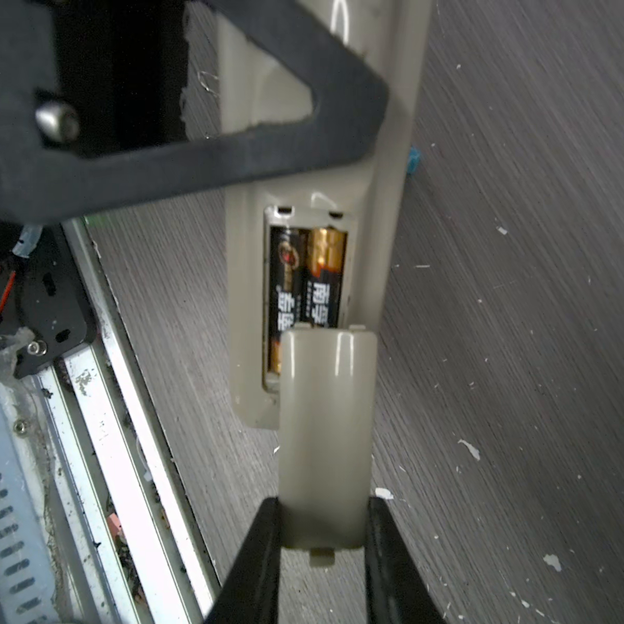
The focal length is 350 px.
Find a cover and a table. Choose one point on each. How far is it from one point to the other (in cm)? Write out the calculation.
Cover: pixel (324, 432), depth ≈ 8.3 cm
Table: pixel (602, 324), depth ≈ 22.2 cm
Difference in the image plane ≈ 17.9 cm
Depth difference = 22.2 − 8.3 = 13.9 cm
Distance = √(difference in the image plane² + depth difference²) = √(17.9² + 13.9²) = 22.7 cm
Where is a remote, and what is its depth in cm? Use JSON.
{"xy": [247, 324], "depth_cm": 10.5}
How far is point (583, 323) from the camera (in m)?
0.223
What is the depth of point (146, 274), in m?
0.247
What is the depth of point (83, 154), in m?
0.072
